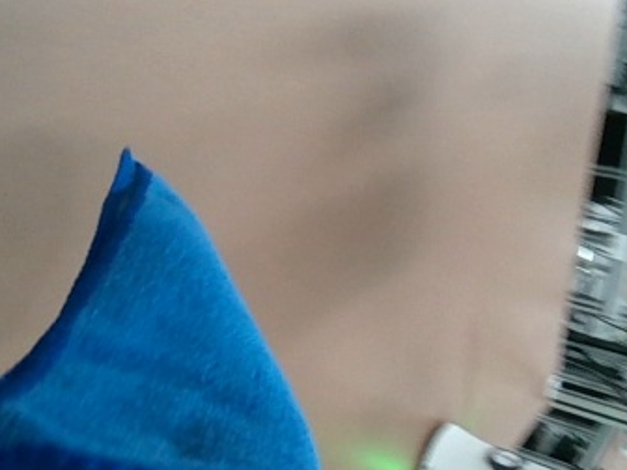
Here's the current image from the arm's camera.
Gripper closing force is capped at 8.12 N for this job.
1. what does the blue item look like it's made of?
Soft, fuzzy fabric
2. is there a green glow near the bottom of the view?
Yes, there is
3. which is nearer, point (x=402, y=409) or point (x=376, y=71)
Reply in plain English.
Looking at point (x=402, y=409) and point (x=376, y=71), the camera sits closer to point (x=376, y=71).
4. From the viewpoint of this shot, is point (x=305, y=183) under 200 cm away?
Yes.
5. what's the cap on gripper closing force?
The gripper closing force is capped at 8.12 N.
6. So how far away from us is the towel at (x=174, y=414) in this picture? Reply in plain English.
The towel at (x=174, y=414) lies at roughly 13.8 cm from the camera.
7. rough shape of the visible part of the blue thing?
Roughly triangular, pointed at the top
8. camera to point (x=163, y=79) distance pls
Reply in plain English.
The distance from the camera to point (x=163, y=79) is 54.2 cm.
